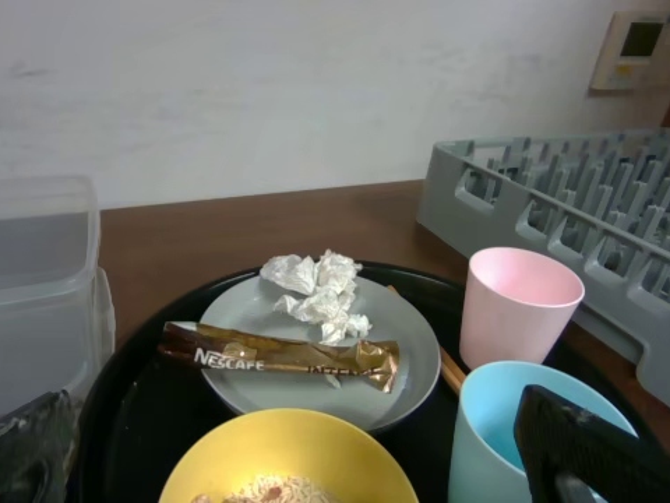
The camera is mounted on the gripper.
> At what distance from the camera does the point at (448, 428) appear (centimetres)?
Roughly 31.6cm
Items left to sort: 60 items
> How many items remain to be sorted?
There are 60 items left to sort.
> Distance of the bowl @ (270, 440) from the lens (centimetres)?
Roughly 25.4cm
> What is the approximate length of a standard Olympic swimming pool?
50 metres.
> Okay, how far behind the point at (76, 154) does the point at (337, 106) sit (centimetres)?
Roughly 12.1cm
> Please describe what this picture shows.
The picture shows a black round tray on a brown surface holding a grey plate with a coffee packet and crumpled tissue, a yellow bowl and two cups, with a grey rack and clear plastic containers nearby.
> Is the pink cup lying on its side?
No, it is upright.
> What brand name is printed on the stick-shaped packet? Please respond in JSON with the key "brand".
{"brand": "NESCAFE"}
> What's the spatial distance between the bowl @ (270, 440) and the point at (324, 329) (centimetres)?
Roughly 12.9cm
